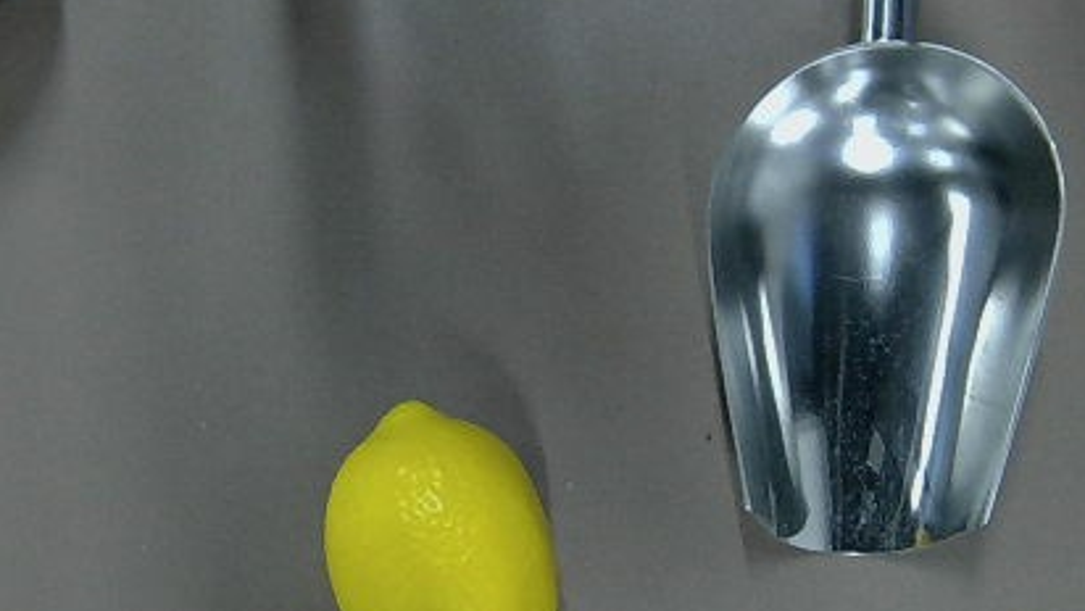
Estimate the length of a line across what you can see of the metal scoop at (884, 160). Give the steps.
True size ~ 9.1 cm
Opposite edges: (720, 160), (1057, 160)
Size in the image = 1057 - 720 = 337 px
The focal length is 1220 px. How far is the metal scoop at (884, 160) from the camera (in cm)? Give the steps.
Distance = focal length * true size / size in the image = 1220 * 9.1 / 337 = 32.9 cm
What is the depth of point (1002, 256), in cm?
34.2
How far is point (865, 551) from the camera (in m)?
0.361
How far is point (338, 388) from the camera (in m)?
0.394
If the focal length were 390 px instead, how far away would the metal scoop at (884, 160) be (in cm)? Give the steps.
Distance = focal length * true size / size in the image = 390 * 9.1 / 337 = 10.5 cm
